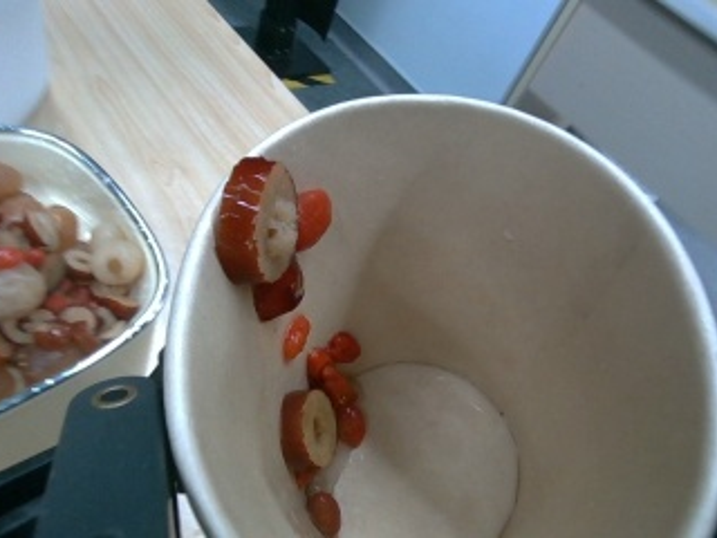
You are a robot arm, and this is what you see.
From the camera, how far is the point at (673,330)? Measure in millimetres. 72 mm
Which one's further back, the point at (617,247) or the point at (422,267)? the point at (422,267)
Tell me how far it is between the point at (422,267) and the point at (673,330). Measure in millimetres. 69 mm
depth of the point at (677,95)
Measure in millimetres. 1130 mm
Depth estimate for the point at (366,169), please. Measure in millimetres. 100 mm
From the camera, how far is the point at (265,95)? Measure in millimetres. 537 mm
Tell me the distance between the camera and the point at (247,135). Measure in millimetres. 488 mm
